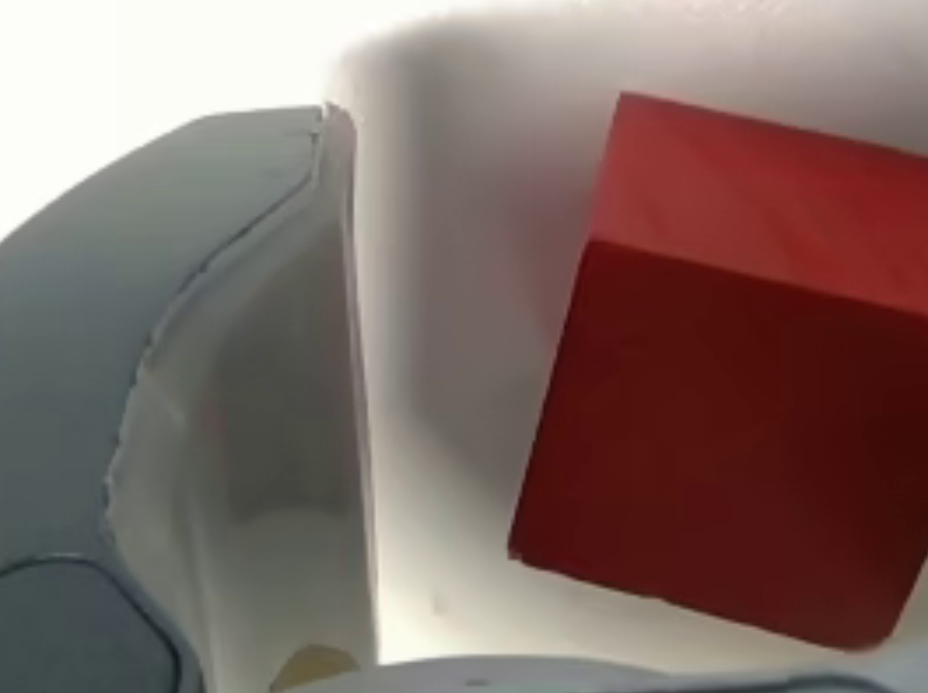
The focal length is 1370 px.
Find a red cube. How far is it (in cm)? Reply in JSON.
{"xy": [786, 348], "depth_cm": 12.5}
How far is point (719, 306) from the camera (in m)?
0.12
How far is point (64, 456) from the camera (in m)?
0.08
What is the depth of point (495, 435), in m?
0.18
